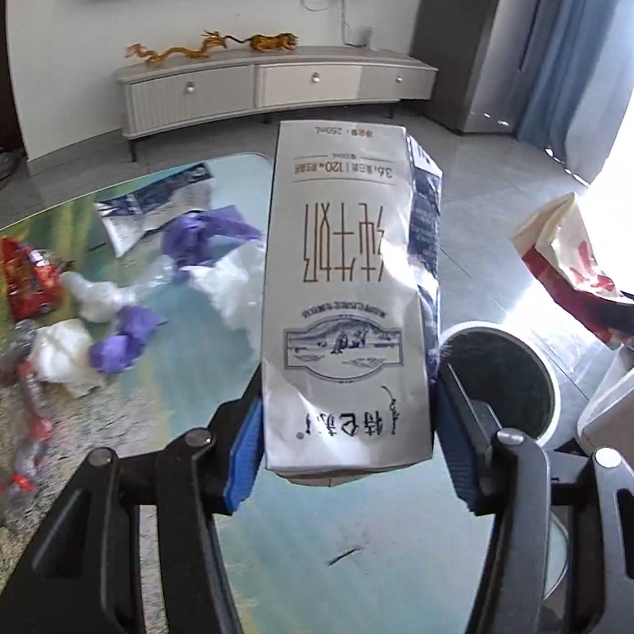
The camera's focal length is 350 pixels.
**Give your best guess for how wide the white milk carton at pixel (351, 267) is. (in m)**
0.056

**Could you estimate how far the white milk carton at pixel (351, 267) is from the camera, in m?**
0.109

